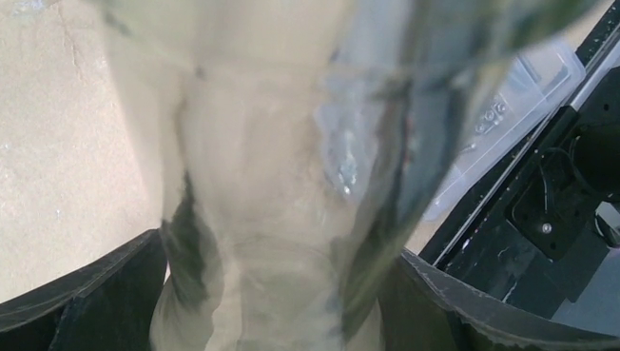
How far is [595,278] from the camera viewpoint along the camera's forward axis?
40.8 centimetres

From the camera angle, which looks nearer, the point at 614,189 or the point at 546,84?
the point at 614,189

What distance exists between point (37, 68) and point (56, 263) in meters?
0.142

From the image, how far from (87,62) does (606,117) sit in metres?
0.467

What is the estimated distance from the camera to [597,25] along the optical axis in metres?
0.424

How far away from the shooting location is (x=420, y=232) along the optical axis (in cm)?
36.6

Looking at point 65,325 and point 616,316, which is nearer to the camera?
point 65,325

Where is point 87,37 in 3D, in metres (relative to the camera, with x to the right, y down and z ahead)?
(-0.166, -0.102, 0.293)

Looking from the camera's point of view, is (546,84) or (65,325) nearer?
(65,325)

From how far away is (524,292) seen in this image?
38.5 centimetres

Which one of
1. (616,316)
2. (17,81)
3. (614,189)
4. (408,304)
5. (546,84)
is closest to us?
(408,304)

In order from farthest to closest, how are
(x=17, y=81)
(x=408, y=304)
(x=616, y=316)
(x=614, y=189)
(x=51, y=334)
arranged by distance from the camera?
(x=616, y=316)
(x=614, y=189)
(x=17, y=81)
(x=408, y=304)
(x=51, y=334)

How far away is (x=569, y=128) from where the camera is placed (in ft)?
1.302

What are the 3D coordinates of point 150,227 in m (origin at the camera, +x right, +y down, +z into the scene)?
(-0.120, 0.039, 0.304)

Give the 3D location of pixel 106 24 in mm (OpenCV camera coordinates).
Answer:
(-152, -113, 296)

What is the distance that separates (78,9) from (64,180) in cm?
12.6

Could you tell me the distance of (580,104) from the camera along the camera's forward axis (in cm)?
40.6

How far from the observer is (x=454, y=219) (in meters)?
0.376

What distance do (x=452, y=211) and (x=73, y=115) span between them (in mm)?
321

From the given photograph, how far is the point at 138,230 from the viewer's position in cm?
30.2

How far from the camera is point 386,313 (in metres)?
0.123

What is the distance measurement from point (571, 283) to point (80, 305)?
1.439 ft

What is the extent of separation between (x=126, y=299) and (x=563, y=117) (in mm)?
420
